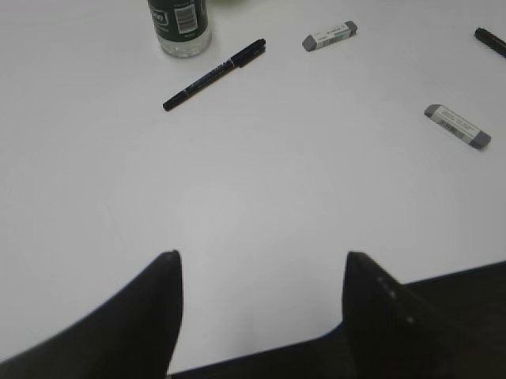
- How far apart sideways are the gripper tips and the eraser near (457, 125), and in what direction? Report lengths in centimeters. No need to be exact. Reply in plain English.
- With respect to the gripper tips, the lateral displacement of the eraser near (457, 125) is 20 centimeters to the right.
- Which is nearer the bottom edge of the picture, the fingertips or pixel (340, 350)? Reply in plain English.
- Pixel (340, 350) is nearer the bottom of the picture than the fingertips.
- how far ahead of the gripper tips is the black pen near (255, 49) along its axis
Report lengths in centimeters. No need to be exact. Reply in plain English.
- To be level with the black pen near (255, 49), the gripper must still advance 36 centimeters.
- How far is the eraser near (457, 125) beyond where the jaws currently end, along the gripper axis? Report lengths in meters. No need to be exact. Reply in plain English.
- In the pointing direction, the distance still to close between the jaws and the eraser near (457, 125) is 0.28 meters.
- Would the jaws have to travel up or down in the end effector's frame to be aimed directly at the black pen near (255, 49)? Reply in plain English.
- In the tool frame, pointing straight at the black pen near (255, 49) requires the gripper to move up.
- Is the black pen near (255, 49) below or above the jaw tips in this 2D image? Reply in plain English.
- In the 2D image, the black pen near (255, 49) is above the jaw tips.
